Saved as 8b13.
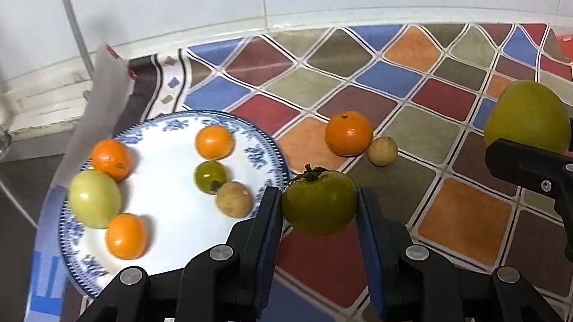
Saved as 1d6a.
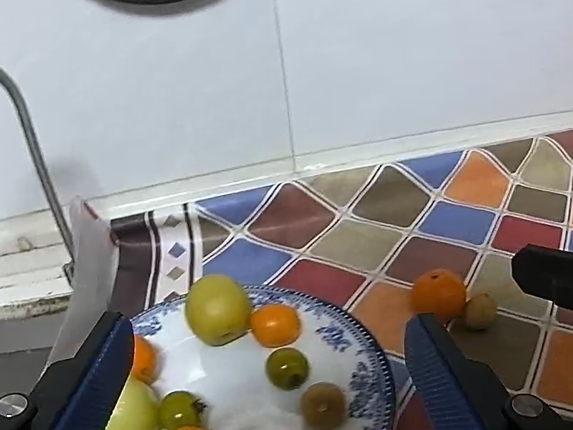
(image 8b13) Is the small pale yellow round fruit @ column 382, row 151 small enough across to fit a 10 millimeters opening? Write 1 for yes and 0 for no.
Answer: 0
